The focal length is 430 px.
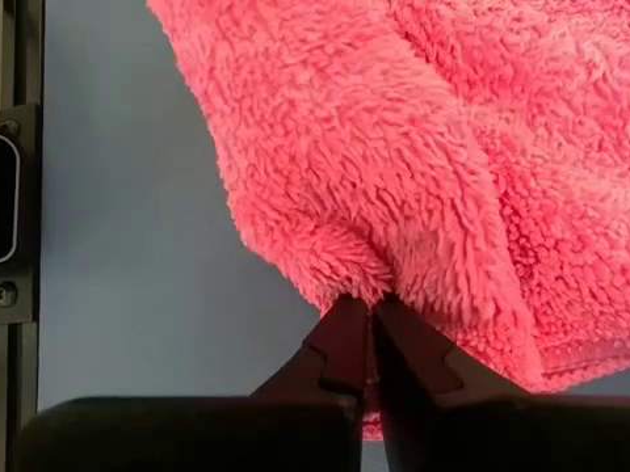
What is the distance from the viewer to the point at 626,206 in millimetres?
101

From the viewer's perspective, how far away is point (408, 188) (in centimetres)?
9.5

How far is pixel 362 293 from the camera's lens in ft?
0.315

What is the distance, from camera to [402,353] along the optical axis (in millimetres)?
72

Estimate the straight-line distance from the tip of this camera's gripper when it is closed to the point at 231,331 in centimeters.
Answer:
4.6

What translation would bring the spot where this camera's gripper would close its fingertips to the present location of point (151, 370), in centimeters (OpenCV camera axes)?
(-6.5, 2.4, 2.7)

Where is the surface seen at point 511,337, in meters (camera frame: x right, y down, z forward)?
(0.044, 0.023, 0.094)

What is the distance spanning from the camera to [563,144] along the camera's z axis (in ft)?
0.347

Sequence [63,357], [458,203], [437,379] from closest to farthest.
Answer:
[437,379] → [458,203] → [63,357]

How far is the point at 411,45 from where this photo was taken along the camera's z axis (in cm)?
11.2

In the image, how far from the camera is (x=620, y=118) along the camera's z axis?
0.342 feet

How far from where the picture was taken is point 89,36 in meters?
0.156

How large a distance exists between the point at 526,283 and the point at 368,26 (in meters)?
0.074

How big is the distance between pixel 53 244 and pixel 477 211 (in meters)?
0.140

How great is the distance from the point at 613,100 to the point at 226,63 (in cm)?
9.8

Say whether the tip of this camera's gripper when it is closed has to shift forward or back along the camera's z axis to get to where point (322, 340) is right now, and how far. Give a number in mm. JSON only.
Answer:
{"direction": "back", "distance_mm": 33}

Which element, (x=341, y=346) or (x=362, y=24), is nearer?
(x=341, y=346)

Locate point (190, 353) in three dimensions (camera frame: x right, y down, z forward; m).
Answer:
(-0.039, 0.037, 0.134)

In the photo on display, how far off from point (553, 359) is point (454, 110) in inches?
2.57

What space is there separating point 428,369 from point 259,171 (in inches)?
2.51

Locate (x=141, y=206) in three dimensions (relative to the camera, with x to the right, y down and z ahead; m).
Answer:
(-0.059, -0.010, 0.144)

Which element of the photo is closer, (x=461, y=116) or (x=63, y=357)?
(x=461, y=116)

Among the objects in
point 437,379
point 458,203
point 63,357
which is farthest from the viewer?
point 63,357

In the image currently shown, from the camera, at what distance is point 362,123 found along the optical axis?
0.326 feet

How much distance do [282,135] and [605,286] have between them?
3.30 inches

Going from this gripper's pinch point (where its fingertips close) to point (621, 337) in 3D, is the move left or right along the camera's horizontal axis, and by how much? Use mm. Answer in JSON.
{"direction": "right", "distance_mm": 60}

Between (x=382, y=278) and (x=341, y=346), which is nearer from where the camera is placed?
(x=341, y=346)
